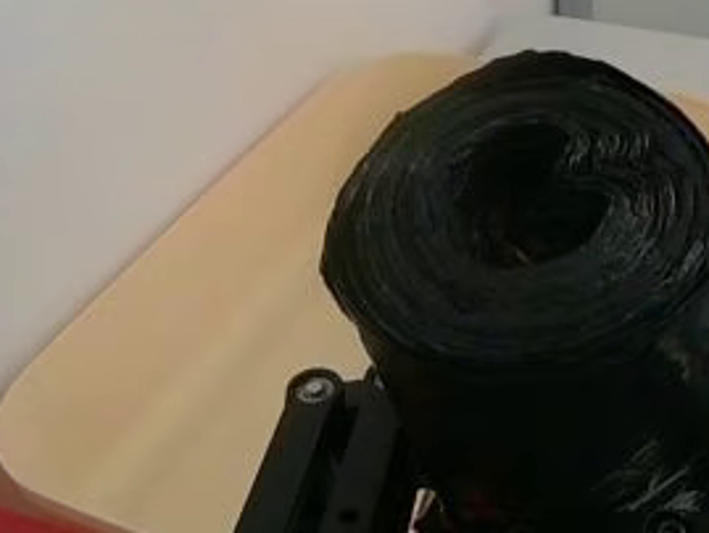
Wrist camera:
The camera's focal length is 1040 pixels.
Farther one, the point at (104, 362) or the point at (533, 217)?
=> point at (104, 362)
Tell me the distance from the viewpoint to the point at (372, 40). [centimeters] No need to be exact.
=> 68
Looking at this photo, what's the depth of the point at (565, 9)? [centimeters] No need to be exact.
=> 95
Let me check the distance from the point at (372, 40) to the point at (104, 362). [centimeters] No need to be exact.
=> 29
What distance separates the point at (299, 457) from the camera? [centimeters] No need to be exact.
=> 15
